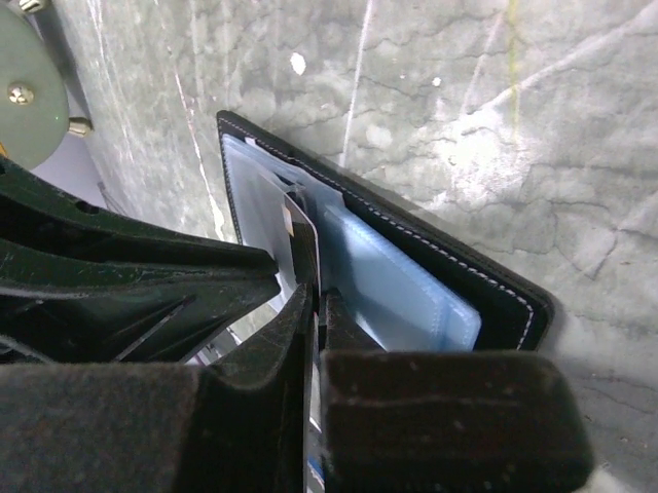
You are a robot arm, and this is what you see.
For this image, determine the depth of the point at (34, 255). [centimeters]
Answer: 13.3 centimeters
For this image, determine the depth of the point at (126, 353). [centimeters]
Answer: 16.1 centimeters
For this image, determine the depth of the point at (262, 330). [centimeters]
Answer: 9.9 centimeters
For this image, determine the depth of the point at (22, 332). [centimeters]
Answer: 13.6 centimeters
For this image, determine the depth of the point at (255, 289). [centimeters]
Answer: 17.4 centimeters
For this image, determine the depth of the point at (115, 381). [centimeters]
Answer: 3.3 centimeters
